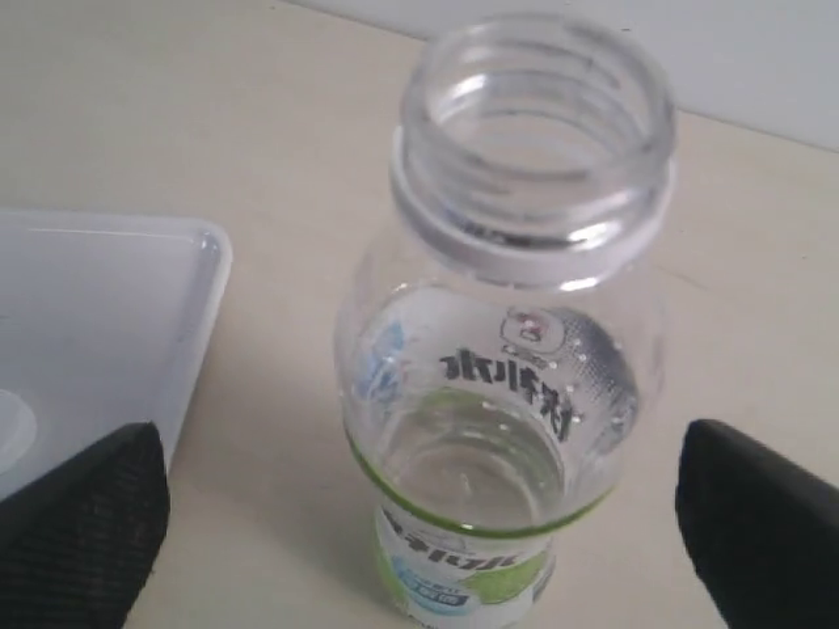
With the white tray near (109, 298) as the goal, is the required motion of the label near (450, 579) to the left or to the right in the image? left
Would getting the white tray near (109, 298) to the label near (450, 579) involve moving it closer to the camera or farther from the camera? closer
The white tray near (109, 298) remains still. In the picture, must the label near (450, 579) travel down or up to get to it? up
